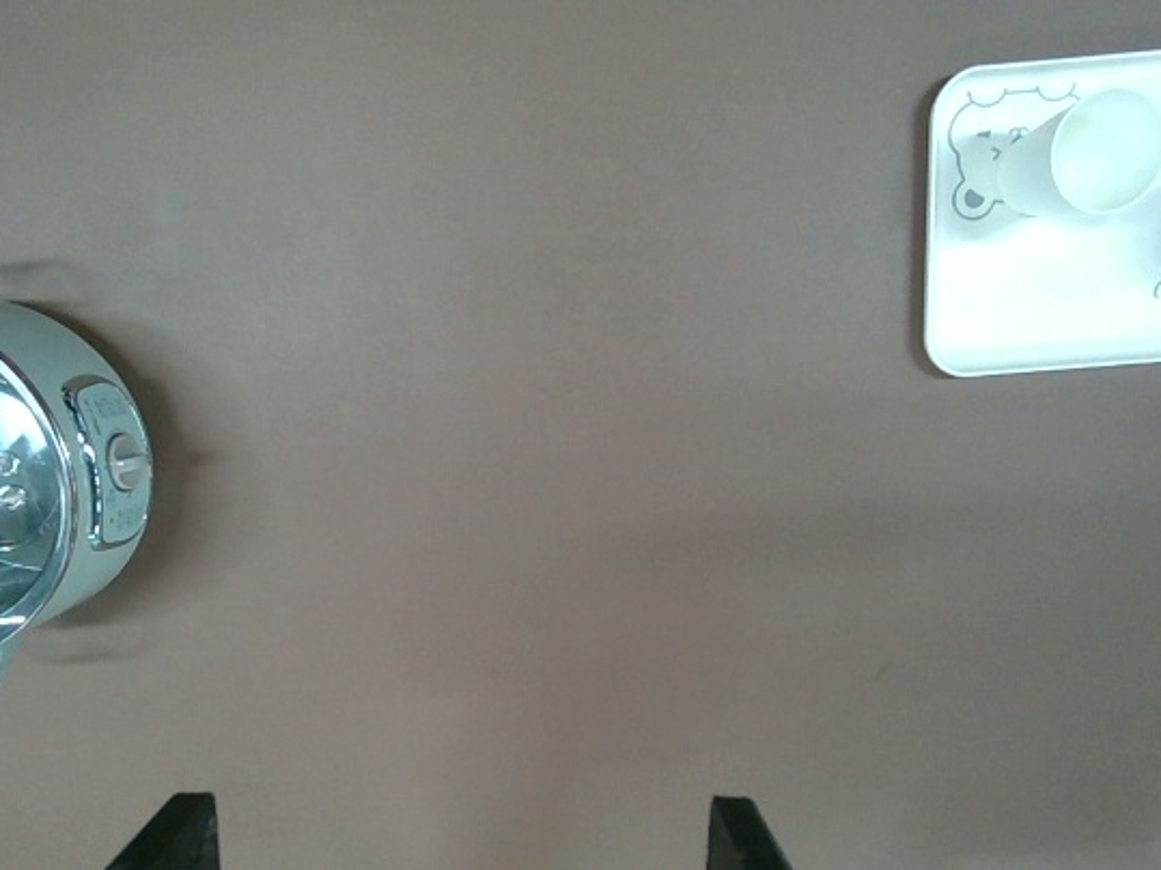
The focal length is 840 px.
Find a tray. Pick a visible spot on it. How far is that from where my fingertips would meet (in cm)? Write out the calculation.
Where the fingertips would meet: pixel (462, 841), depth ≈ 16.4 cm
Tray: pixel (1047, 324), depth ≈ 63.8 cm
Forward = object depth - fingertip depth = 63.8 - 16.4 = 47.4 cm
Right of the fingertips ≈ 42.1 cm
Down from the fingertips ≈ -21.8 cm
Straight-line distance = √(forward² + right² + down²) = √(47.4² + 42.1² + (-21.8)²) = 67.0 cm
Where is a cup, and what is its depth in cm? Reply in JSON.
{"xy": [1106, 156], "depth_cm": 58.6}
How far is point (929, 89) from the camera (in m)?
0.607
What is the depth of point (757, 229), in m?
0.628
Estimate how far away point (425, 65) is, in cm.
60.4
